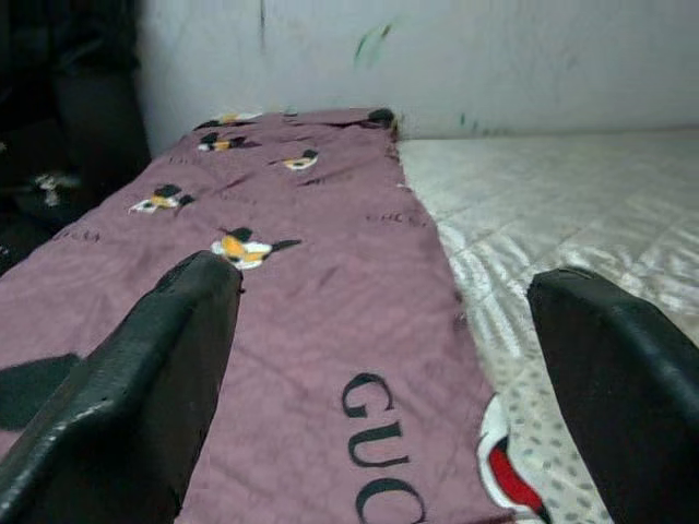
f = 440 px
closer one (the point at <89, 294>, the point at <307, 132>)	The point at <89, 294>.
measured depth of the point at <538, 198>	0.85 meters.
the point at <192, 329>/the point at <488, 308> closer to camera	The point at <192, 329>.
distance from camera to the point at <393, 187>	0.83 meters.
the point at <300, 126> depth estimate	1.26 meters.
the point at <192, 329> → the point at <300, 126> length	1.26 meters.
